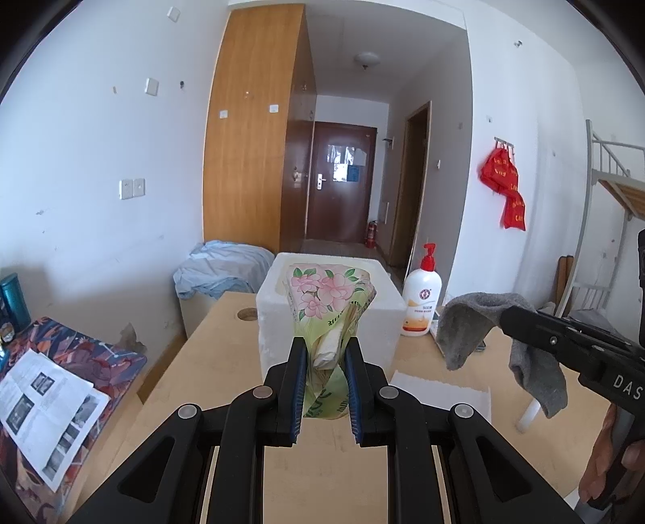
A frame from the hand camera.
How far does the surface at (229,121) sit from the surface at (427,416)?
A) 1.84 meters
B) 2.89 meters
A
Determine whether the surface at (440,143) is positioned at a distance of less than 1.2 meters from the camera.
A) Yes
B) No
B
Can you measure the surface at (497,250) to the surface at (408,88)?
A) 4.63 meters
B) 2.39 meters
B
